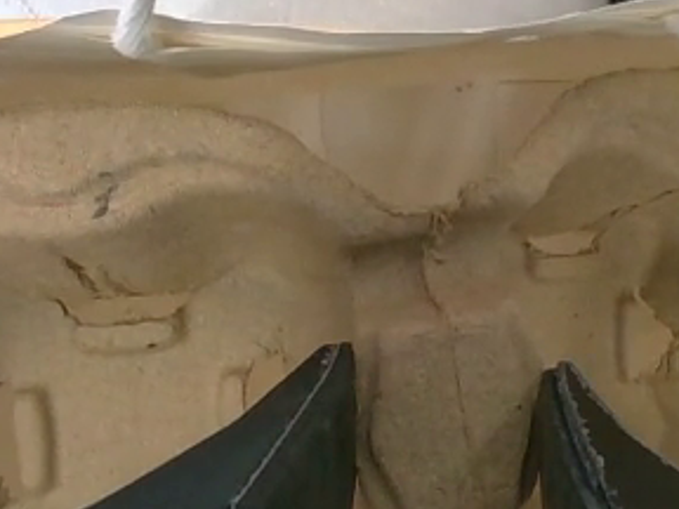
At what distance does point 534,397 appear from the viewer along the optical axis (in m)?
0.143

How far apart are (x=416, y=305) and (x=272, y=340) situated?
0.110 feet

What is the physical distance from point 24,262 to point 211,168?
38mm

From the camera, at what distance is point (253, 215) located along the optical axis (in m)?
0.157

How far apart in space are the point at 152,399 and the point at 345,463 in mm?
66

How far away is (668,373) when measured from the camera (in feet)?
0.630

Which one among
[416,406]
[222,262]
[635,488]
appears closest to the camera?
[635,488]

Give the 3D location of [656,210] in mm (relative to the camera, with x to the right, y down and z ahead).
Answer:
(62, -9, 176)

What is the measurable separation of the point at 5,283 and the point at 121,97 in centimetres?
4.2

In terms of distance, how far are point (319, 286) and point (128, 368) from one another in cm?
4.2

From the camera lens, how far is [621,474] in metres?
0.091

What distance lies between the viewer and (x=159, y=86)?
15.3cm

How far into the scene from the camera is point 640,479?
3.50 inches

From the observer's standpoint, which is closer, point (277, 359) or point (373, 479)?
point (373, 479)

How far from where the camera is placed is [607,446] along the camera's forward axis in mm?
99

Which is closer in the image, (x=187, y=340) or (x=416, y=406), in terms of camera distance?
(x=416, y=406)

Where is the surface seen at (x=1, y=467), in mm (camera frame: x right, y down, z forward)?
(-63, 40, 185)

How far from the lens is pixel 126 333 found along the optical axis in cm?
17.8

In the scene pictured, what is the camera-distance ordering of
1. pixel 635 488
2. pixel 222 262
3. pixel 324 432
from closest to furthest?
1. pixel 635 488
2. pixel 324 432
3. pixel 222 262

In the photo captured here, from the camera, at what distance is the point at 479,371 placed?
14.3 centimetres

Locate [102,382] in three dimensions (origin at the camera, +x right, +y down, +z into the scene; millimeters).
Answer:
(-43, 24, 181)
